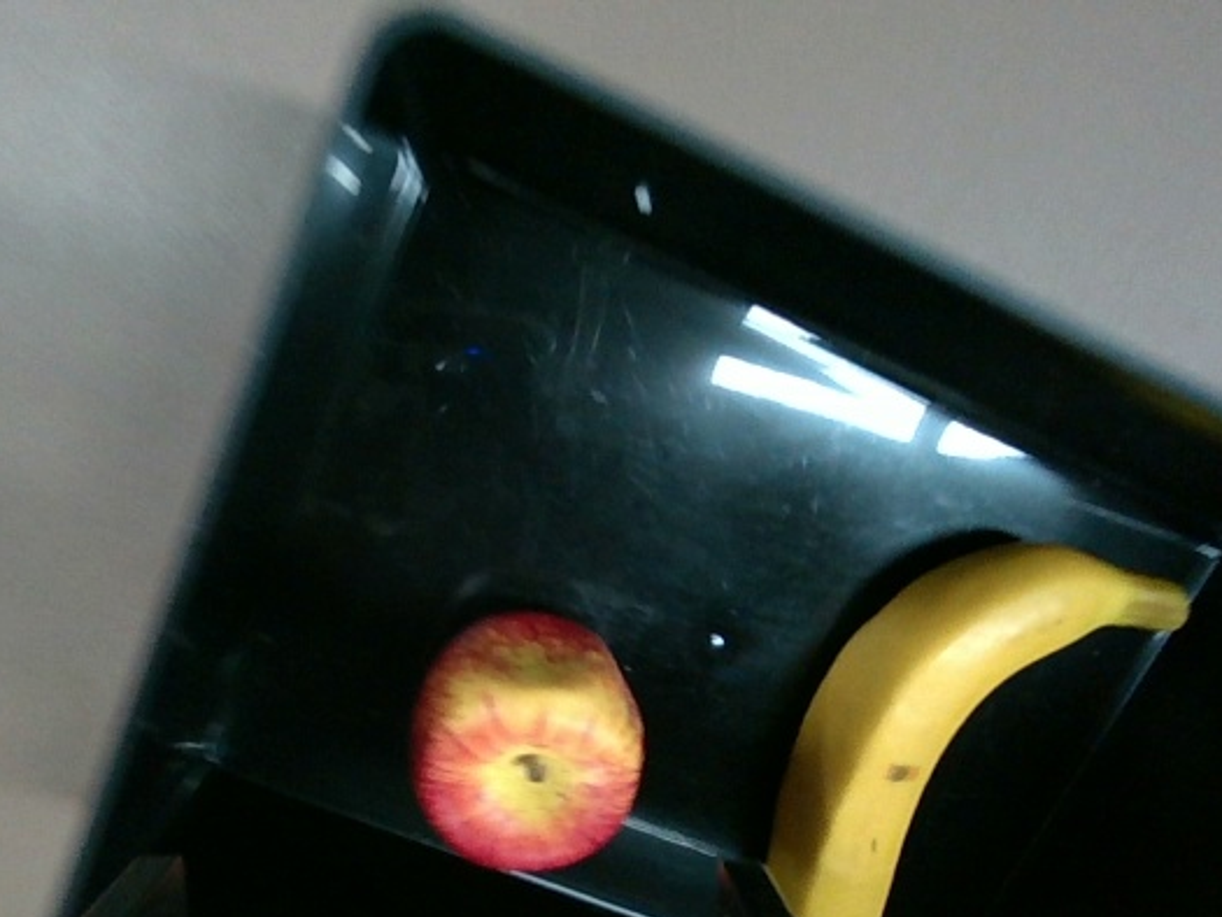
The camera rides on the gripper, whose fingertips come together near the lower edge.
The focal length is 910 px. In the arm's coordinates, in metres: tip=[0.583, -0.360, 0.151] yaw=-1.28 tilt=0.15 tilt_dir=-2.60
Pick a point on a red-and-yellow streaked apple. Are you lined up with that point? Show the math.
Red-and-yellow streaked apple: pixel (529, 738)
Going straight down, the gripper lands at: (458, 712)
Error right in the picture ≈ 0.020 m
Error up in the picture ≈ -0.007 m
Picture right, in the arm's axes = (cos(yaw), sin(yaw)) = (cos(-1.28), sin(-1.28)) = (0.287, -0.958)
Picture up, in the arm's axes = (-sin(yaw), cos(yaw)) = (0.958, 0.287)
Move = error right * picture right + error up * picture up = 0.020 * (0.287, -0.958) + (-0.007) * (0.958, 0.287) = (-0.001, -0.021) m
New position = tip + move = (0.583, -0.360) + (-0.001, -0.021) = (0.582, -0.381) m
Length of the move = sqrt((-0.001)^2 + (-0.021)^2) = 0.021 m
Lined up (within 0.02 m)? 0.021 >= 0.02, so no
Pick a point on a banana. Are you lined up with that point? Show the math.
Banana: pixel (995, 610)
Going straight down, the gripper lands at: (458, 712)
Error right in the picture ≈ 0.168 m
Error up in the picture ≈ 0.018 m
Picture right, in the arm's axes = (cos(yaw), sin(yaw)) = (cos(-1.28), sin(-1.28)) = (0.287, -0.958)
Picture up, in the arm's axes = (-sin(yaw), cos(yaw)) = (0.958, 0.287)
Move = error right * picture right + error up * picture up = 0.168 * (0.287, -0.958) + 0.018 * (0.958, 0.287) = (0.065, -0.156) m
New position = tip + move = (0.583, -0.360) + (0.065, -0.156) = (0.648, -0.516) m
Length of the move = sqrt(0.065^2 + (-0.156)^2) = 0.169 m
Lined up (within 0.02 m)? 0.169 >= 0.02, so no
